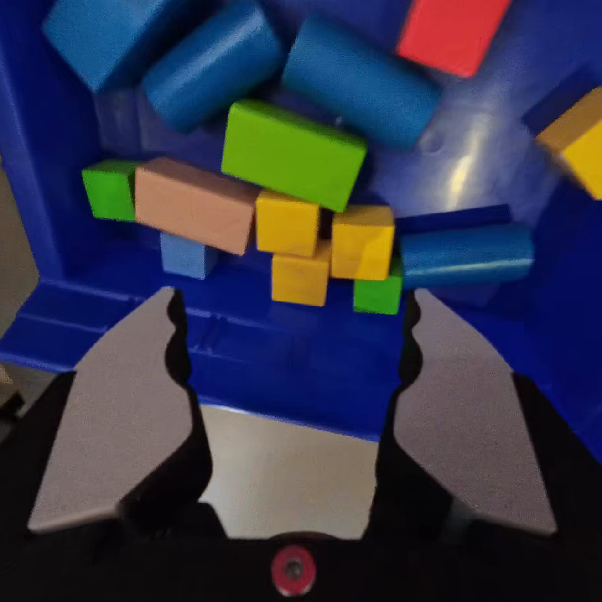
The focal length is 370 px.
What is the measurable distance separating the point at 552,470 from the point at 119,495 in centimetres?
7.6

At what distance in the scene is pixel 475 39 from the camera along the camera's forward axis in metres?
0.138

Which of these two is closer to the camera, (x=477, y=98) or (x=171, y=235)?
(x=477, y=98)

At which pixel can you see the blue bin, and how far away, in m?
[74,328], 0.180 m

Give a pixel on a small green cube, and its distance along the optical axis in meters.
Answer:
(376,294), 0.205 meters

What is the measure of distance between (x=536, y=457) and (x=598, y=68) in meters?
0.179

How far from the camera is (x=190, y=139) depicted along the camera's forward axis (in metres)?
0.200

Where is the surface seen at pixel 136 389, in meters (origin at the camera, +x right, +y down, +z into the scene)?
(-0.037, 0.020, 0.081)

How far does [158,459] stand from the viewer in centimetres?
6.6

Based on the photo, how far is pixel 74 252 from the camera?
203mm

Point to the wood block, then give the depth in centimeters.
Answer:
(194, 204), 18.7 centimeters

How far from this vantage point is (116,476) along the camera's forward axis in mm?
63

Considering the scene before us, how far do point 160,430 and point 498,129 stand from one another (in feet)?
0.642

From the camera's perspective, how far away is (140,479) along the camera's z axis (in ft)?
0.205

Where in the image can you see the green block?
(291, 155)

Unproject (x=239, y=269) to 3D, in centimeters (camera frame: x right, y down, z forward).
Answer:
(-3.9, -1.9, 23.1)

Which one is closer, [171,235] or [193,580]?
[193,580]

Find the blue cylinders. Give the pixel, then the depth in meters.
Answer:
[211, 60], 0.153 meters

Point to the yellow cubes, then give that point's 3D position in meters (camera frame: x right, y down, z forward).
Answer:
(301, 276), at (0.000, -0.013, 0.201)

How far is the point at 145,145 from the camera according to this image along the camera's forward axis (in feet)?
0.674

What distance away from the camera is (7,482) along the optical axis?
6.2cm

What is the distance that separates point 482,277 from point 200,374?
14.9cm

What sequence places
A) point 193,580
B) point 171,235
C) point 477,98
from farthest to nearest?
point 171,235
point 477,98
point 193,580
